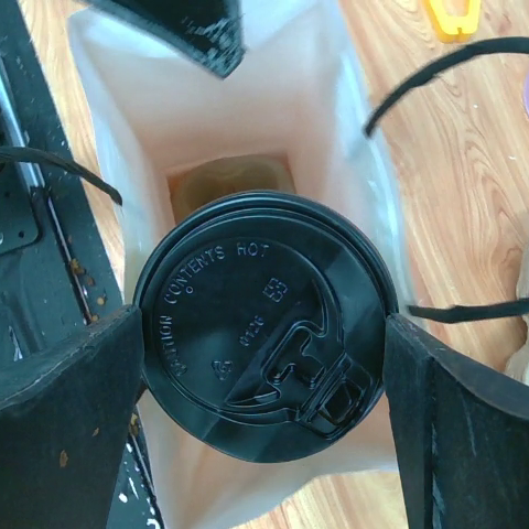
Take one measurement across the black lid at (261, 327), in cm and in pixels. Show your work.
Physical size ≈ 8.3 cm
Edge pixels: (238, 456), (285, 194)
Size in the image = sqrt((285 - 238)^2 + (456 - 194)^2) = 266 px
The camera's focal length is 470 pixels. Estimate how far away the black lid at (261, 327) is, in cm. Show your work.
Distance = focal length * physical size / size in the image = 470 * 8.3 / 266 = 14.7 cm
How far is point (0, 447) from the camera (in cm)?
7.4
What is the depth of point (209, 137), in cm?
32.9
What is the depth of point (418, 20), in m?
0.492
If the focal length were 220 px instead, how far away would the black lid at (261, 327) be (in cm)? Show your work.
Distance = focal length * physical size / size in the image = 220 * 8.3 / 266 = 6.9 cm
